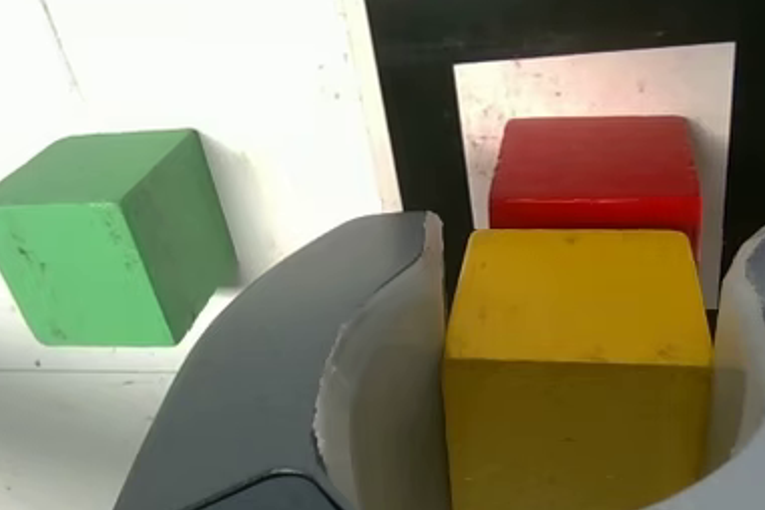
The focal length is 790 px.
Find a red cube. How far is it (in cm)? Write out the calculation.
Position in the image: (595, 171)
Opposite edges: (498, 160), (697, 187)
Apparent span = sqrt((697 - 498)^2 + (187 - 160)^2) = 201 px
Real span: about 4.1 cm
Depth = focal length * real span / apparent span = 790 * 4.1 / 201 = 16.1 cm
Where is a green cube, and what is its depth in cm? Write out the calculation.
Position in the image: (105, 233)
Opposite edges: (5, 276), (220, 210)
Apparent span = sqrt((220 - 5)^2 + (276 - 210)^2) = 225 px
Real span: about 5.3 cm
Depth = focal length * real span / apparent span = 790 * 5.3 / 225 = 18.6 cm
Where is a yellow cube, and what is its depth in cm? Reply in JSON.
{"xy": [577, 362], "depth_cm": 11.4}
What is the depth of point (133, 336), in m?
0.189
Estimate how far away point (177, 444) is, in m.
0.080
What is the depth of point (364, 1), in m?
0.174
